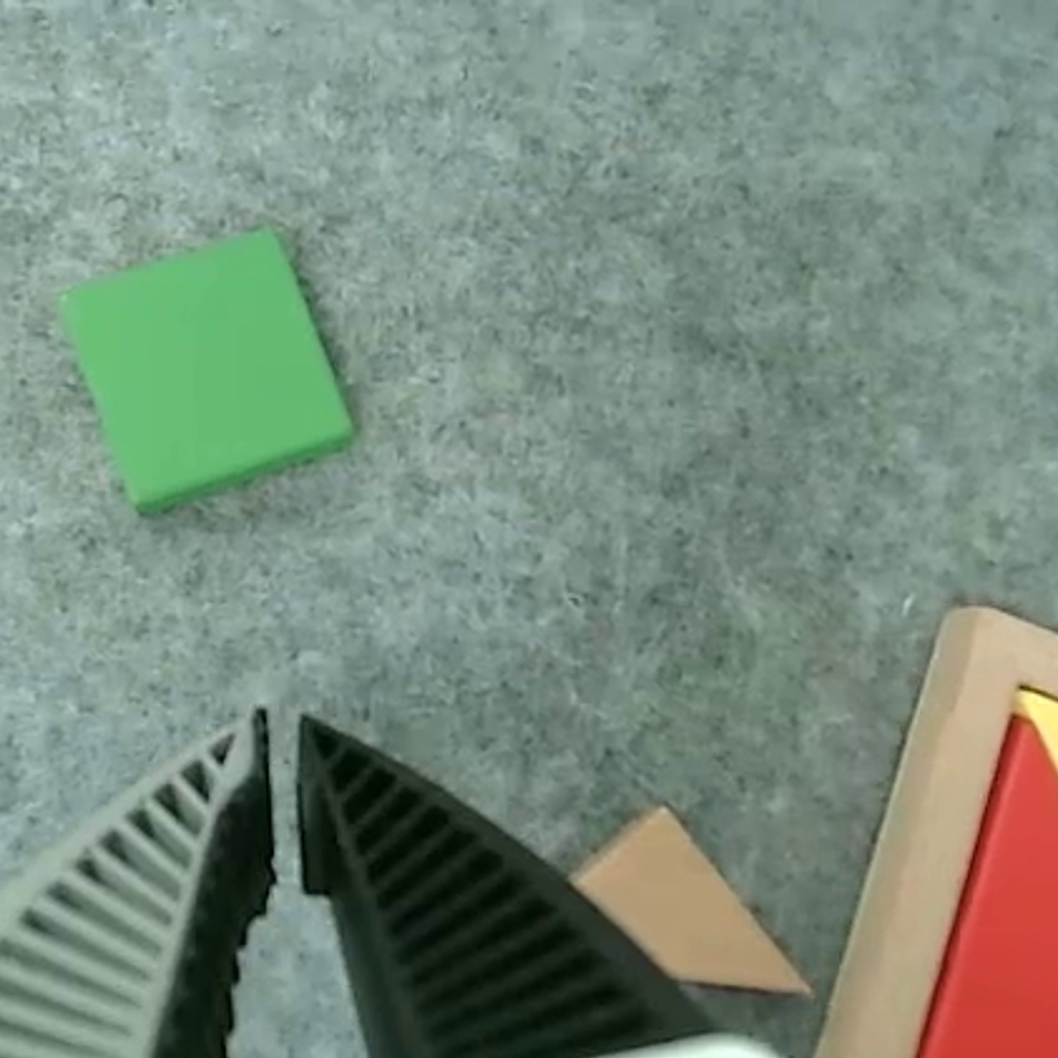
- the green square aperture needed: 35 millimeters
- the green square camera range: 173 millimeters
